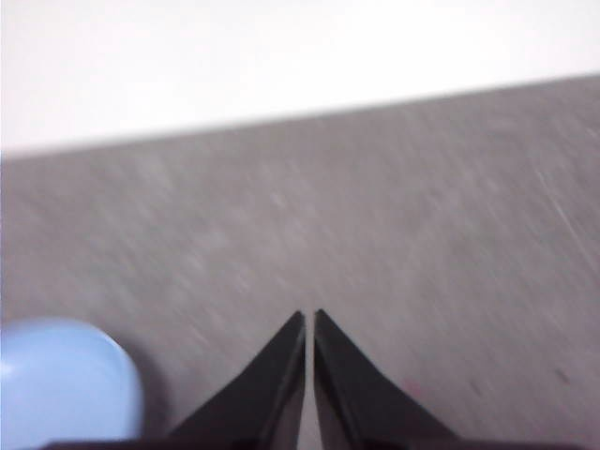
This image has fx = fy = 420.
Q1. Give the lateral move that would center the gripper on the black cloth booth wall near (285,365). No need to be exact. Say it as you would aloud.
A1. Not visible

